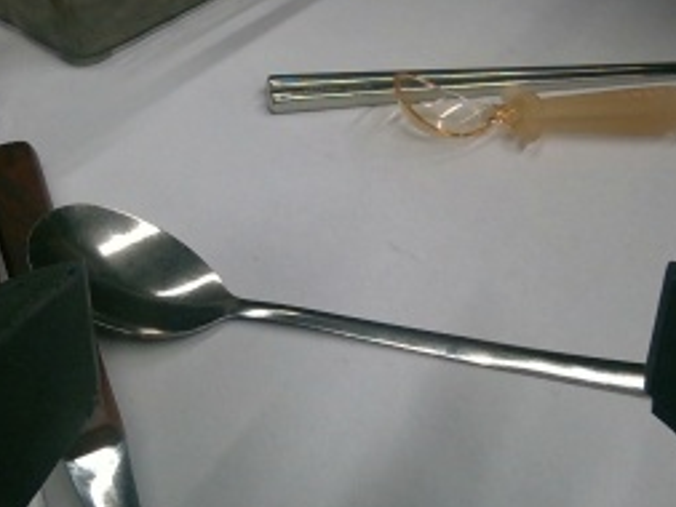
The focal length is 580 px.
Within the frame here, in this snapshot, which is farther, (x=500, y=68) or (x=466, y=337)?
(x=500, y=68)

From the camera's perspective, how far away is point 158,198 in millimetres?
176

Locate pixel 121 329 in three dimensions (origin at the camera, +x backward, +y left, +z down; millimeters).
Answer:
(-140, 53, 19)

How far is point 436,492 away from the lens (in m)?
0.14

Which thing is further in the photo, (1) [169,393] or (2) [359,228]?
(2) [359,228]

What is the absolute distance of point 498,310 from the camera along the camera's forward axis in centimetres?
17.1

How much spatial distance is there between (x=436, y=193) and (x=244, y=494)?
0.12 metres

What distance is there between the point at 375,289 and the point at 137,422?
7.3cm

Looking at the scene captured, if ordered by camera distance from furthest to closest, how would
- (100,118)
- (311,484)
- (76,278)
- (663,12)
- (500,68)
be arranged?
(663,12)
(500,68)
(100,118)
(311,484)
(76,278)

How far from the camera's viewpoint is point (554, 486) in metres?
0.14

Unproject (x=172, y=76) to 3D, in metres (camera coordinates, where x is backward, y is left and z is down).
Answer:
(-0.214, 0.062, -0.067)

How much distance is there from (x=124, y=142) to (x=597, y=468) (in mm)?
168

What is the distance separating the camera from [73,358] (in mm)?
78

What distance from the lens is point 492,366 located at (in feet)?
0.52

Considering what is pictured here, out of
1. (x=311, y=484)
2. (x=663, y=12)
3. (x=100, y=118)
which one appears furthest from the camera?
(x=663, y=12)

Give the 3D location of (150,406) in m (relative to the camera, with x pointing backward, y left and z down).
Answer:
(-0.137, 0.045, 0.036)

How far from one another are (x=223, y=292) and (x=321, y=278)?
29 mm

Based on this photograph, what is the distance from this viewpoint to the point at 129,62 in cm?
21.5

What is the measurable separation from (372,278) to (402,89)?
0.297 ft

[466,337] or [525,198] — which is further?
[525,198]

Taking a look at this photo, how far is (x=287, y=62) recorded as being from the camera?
23.0cm

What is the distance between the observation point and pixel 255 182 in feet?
0.61
